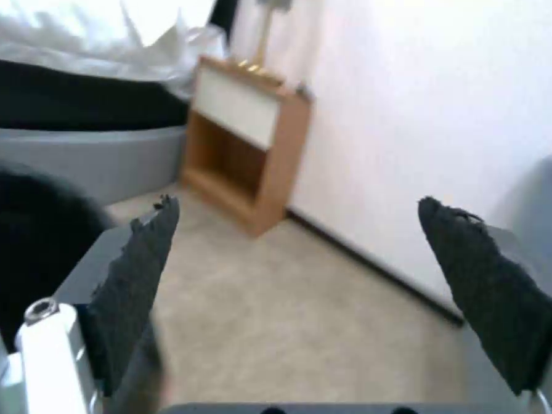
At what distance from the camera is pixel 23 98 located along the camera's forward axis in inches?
29.89

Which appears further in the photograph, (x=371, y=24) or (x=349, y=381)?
(x=371, y=24)

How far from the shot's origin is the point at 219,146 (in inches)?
57.32

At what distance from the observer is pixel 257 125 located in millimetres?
1101

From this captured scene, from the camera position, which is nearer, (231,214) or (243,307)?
(243,307)

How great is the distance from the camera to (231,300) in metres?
0.862

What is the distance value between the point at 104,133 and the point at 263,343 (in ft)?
2.318

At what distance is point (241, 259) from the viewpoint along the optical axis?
104.4 centimetres

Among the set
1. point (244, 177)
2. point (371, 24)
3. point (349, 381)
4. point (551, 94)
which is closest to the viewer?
point (349, 381)

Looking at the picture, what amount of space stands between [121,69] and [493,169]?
1.294 m

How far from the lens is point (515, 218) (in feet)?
3.467

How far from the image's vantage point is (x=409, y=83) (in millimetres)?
1147

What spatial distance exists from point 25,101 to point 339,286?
104.3 centimetres

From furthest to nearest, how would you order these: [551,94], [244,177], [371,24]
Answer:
1. [244,177]
2. [371,24]
3. [551,94]

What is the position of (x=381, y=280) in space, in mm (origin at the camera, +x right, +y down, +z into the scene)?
(454, 238, 1294)

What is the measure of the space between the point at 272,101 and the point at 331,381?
0.698 metres

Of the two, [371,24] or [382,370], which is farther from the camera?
[371,24]

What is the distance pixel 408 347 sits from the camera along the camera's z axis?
985 millimetres

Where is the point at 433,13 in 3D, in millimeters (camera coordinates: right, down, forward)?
(569, -524, 1081)

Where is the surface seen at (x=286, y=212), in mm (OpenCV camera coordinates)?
(51, 22, 1450)

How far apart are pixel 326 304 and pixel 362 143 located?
0.544 m

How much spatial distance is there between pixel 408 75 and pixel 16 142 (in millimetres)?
1252

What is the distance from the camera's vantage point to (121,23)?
877 mm
